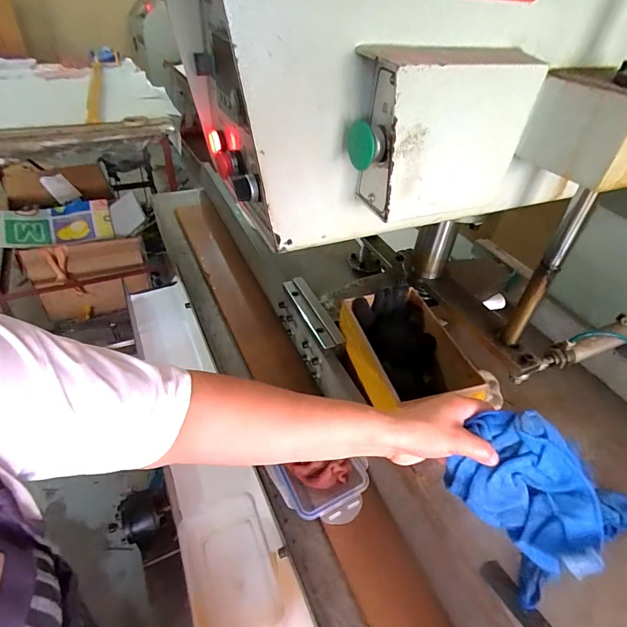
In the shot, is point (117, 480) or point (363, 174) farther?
point (117, 480)

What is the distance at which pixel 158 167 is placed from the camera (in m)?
2.595

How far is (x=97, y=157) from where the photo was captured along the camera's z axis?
2.040 m

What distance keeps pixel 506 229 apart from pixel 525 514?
147.8cm

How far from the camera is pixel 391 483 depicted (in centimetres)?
54.9

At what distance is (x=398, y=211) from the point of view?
0.370 m

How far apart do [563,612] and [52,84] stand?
2.130 m

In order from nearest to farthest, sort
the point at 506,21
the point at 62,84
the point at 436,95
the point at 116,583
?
the point at 436,95, the point at 506,21, the point at 116,583, the point at 62,84

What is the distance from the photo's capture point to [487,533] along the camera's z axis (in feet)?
1.655

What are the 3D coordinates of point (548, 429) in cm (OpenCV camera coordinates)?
(22.3, 11.0, 38.0)

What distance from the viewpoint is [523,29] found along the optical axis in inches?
14.80

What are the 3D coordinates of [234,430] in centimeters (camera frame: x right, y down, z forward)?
(-7.5, 11.0, 37.9)

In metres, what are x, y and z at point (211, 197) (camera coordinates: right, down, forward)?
(-0.288, -0.329, 1.141)

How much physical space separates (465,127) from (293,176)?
153 millimetres

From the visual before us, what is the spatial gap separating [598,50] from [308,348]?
1.709 feet

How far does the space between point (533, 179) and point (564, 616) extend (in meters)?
0.511

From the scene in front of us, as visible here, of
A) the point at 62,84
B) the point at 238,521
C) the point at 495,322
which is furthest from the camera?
the point at 62,84

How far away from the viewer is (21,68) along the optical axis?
1.612 meters

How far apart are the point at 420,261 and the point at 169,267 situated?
4.551ft

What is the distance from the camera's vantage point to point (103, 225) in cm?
171.2

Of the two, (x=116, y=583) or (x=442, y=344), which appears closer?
(x=442, y=344)

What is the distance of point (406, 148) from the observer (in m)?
0.329

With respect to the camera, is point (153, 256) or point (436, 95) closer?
point (436, 95)
